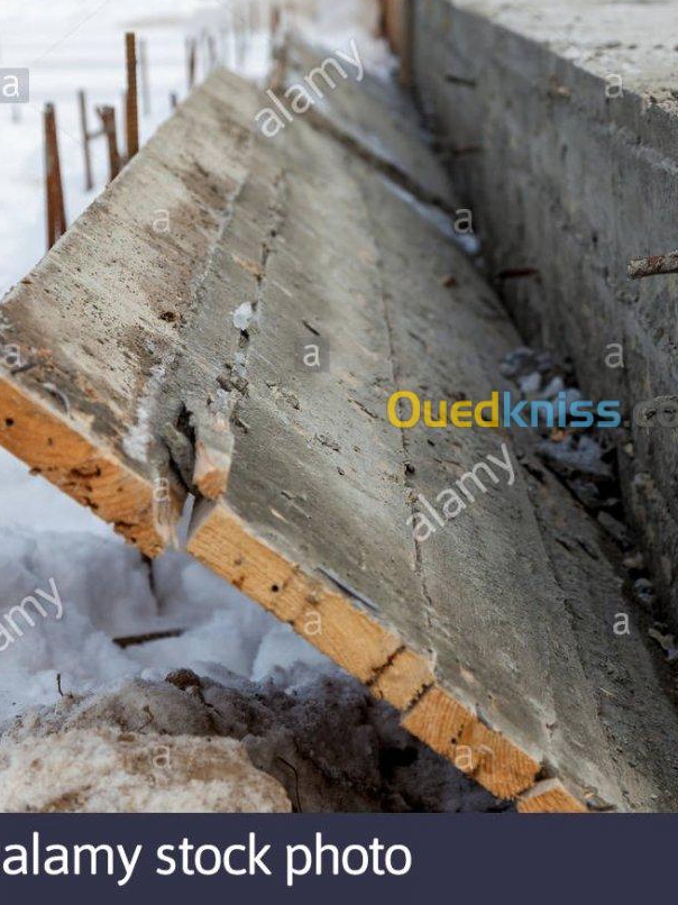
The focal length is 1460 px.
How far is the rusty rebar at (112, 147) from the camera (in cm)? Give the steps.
Opposite edges: (104, 105), (117, 175)
True size ≈ 34.1 cm
Apparent size = sqrt((117 - 104)^2 + (175 - 105)^2) = 71 px
Depth = focal length * true size / apparent size = 1460 * 34.1 / 71 = 701.2 cm
